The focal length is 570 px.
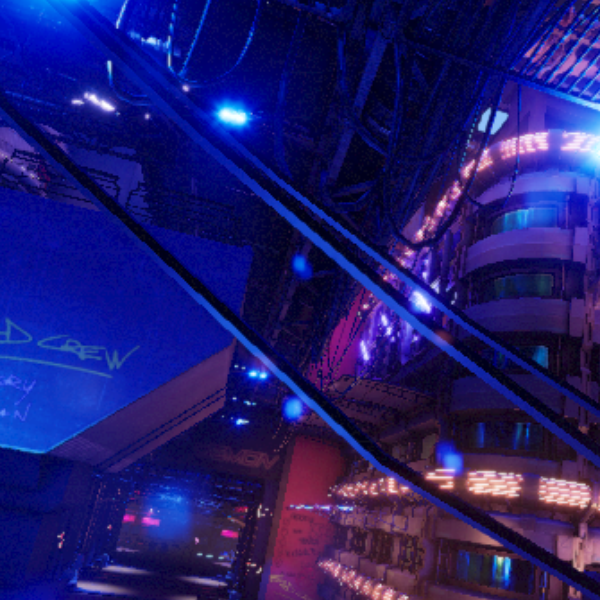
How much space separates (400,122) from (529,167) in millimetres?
18946

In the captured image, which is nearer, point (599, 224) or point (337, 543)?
point (599, 224)

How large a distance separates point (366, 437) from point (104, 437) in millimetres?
16256

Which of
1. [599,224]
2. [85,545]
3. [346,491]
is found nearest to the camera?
[599,224]

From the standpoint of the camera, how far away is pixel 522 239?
865 inches

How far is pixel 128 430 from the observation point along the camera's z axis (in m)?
17.0

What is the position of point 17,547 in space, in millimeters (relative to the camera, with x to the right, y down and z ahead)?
(-7329, 6575, 15529)

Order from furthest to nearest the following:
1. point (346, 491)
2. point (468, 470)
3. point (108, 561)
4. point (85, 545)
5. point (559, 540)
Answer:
1. point (108, 561)
2. point (85, 545)
3. point (346, 491)
4. point (468, 470)
5. point (559, 540)

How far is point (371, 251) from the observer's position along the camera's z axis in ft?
5.17

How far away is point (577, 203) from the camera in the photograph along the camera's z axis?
22.2 metres

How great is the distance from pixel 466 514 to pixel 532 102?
91.5ft

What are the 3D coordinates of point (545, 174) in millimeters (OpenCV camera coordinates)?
(10075, -5034, 22799)

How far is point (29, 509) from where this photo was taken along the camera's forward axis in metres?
15.8

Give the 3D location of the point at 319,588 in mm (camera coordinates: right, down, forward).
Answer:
(1465, 19633, 37367)

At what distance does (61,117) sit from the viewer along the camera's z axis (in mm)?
30736

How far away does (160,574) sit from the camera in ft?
176

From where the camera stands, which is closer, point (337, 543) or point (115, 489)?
point (337, 543)

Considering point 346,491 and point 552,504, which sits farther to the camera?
point 346,491

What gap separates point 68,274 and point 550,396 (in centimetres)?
1553

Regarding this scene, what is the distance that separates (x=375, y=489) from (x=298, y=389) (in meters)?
28.6

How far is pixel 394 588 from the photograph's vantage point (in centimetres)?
2262

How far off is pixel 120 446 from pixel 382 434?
16323mm

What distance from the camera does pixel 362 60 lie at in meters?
11.0
